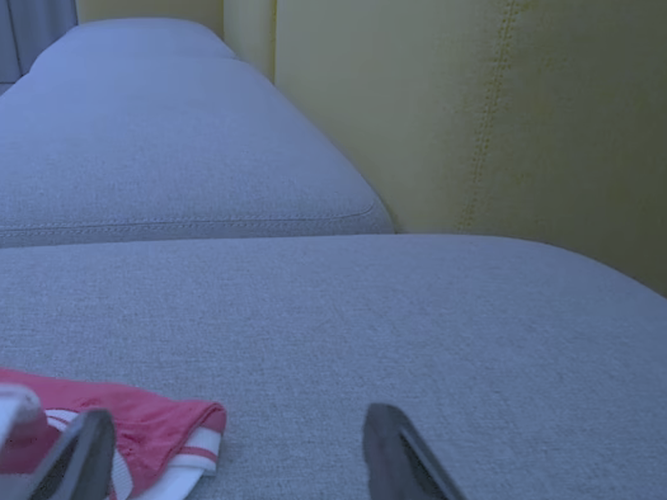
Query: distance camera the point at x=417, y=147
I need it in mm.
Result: Measured from the camera, the point at x=417, y=147 is 714 mm away.
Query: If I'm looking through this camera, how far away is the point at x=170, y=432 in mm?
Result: The point at x=170, y=432 appears at a camera distance of 222 mm.
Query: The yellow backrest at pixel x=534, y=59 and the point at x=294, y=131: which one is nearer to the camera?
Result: Comparing the yellow backrest at pixel x=534, y=59 and the point at x=294, y=131, the smaller distance from the camera belongs to the yellow backrest at pixel x=534, y=59.
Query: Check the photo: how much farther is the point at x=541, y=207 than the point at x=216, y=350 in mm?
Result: Measured from the camera, the point at x=541, y=207 sits behind the point at x=216, y=350 by 350 mm.
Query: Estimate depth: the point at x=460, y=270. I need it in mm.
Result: The camera is separated from the point at x=460, y=270 by 443 mm.
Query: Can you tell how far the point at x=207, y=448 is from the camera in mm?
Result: Along the camera's viewing axis, the point at x=207, y=448 is 225 mm out.
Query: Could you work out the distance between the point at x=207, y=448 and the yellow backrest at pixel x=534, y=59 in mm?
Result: The point at x=207, y=448 and the yellow backrest at pixel x=534, y=59 are 492 mm apart.
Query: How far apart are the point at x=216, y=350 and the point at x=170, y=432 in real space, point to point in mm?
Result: The direct distance between the point at x=216, y=350 and the point at x=170, y=432 works out to 82 mm.
